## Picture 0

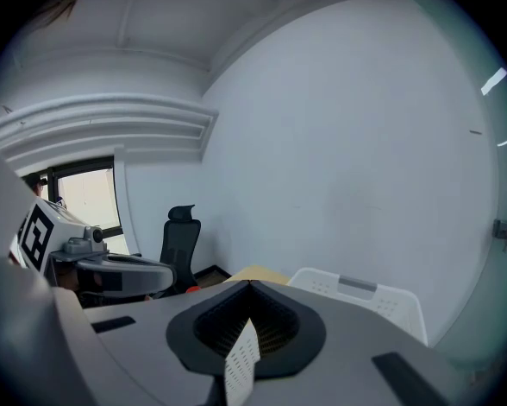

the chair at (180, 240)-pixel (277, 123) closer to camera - Pixel (277, 123).
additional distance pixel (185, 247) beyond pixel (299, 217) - 22.7 cm.
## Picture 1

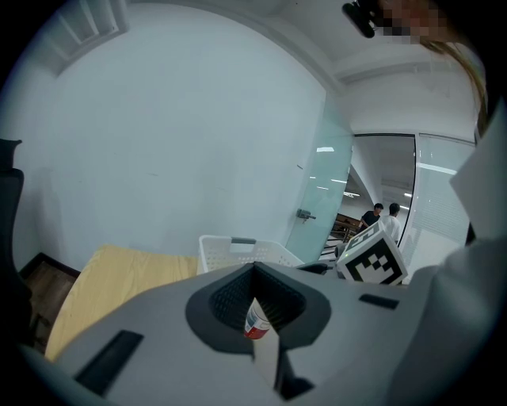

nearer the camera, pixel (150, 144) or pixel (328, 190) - Pixel (150, 144).
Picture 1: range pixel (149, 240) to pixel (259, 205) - 84.2 cm.
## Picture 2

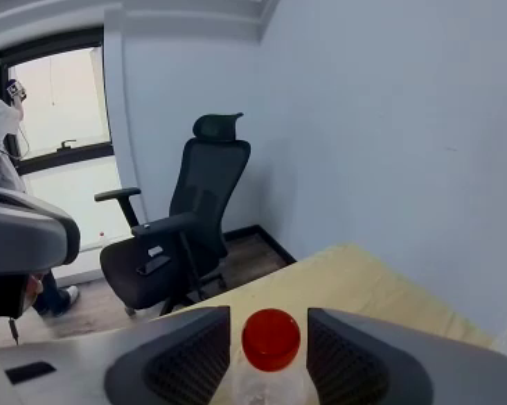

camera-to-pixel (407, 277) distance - 69.6 cm.
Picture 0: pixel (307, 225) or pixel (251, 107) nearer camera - Pixel (307, 225).
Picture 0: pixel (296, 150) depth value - 78.5 cm.
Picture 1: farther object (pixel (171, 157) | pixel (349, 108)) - Pixel (349, 108).
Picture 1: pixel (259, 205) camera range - 95.2 cm.
